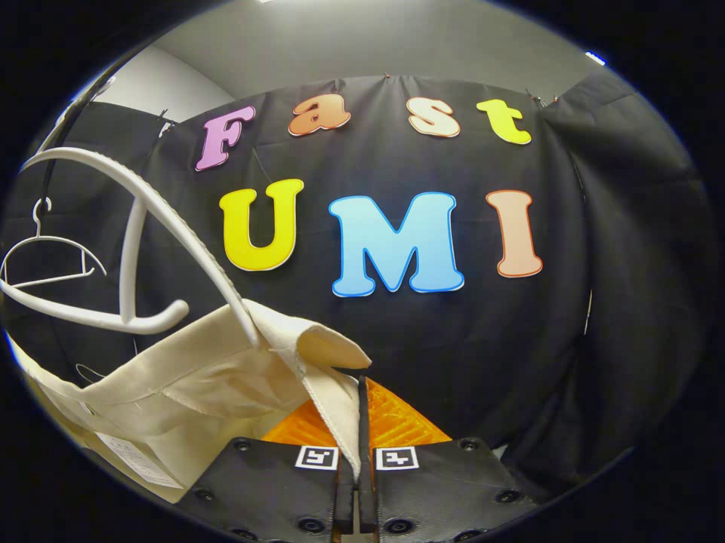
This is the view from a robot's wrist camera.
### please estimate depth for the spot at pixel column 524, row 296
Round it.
60 cm, roughly.

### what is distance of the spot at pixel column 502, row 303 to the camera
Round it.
Roughly 61 cm.

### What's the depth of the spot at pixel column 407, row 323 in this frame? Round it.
It's roughly 63 cm from the lens.

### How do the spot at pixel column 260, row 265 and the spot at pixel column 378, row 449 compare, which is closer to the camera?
the spot at pixel column 378, row 449

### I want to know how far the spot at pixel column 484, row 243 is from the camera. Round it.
I'd estimate 61 cm.

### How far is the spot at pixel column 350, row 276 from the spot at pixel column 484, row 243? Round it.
approx 39 cm

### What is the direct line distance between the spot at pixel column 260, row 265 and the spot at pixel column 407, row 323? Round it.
approx 46 cm

